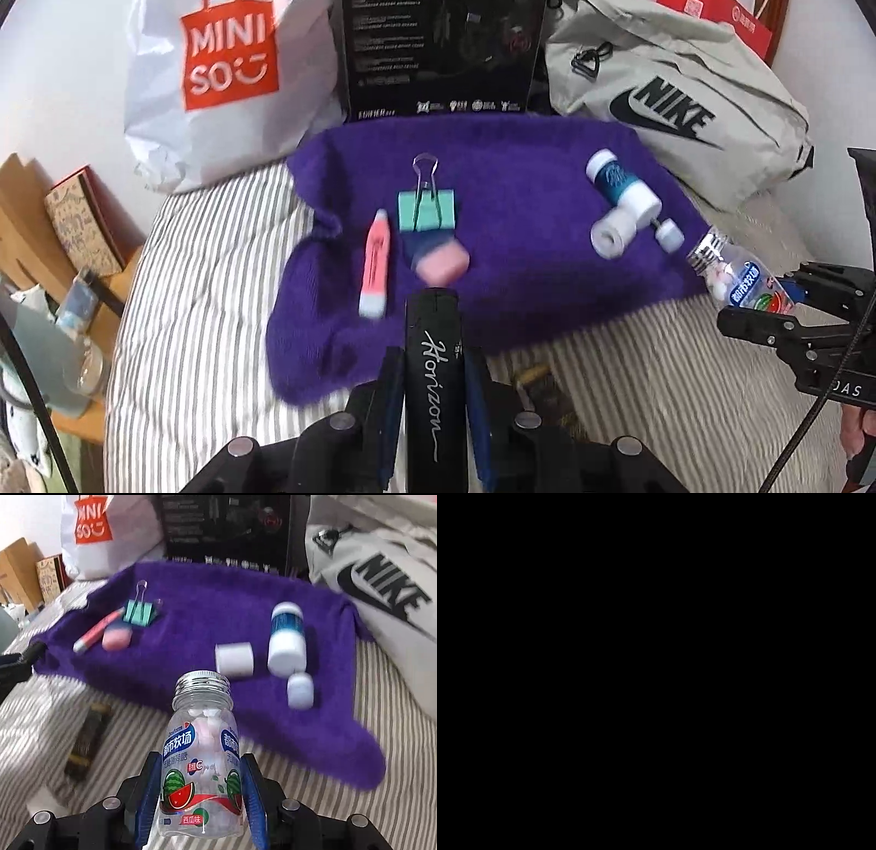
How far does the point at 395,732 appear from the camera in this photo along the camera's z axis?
0.18 meters

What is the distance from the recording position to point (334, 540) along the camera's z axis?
0.25 meters

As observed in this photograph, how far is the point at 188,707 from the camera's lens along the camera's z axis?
0.11 m

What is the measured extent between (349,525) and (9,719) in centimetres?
50.2

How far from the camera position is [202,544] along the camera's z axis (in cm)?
35.3

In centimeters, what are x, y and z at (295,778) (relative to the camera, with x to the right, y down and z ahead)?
(6.1, 8.0, 16.2)

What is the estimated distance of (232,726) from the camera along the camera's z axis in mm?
107

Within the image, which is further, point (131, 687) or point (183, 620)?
point (183, 620)

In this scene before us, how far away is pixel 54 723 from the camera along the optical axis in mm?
204

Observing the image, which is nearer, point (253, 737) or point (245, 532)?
point (253, 737)

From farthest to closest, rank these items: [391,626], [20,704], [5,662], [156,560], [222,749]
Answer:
[156,560], [20,704], [391,626], [5,662], [222,749]

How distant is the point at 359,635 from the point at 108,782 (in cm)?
31.9

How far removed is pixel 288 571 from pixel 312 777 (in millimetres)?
307

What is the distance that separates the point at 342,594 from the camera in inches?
9.96

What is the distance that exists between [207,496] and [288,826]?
38.5cm

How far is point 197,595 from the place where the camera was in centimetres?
31.7

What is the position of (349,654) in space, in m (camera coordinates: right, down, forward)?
(0.123, -0.020, 0.198)

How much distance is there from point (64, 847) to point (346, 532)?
0.37 meters

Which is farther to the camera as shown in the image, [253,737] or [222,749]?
[253,737]

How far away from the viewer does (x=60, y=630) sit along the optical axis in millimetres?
249

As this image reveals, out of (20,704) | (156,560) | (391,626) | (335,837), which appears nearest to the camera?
(335,837)

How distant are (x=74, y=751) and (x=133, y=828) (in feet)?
0.51

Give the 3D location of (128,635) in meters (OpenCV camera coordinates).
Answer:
(-0.102, -0.044, 0.255)
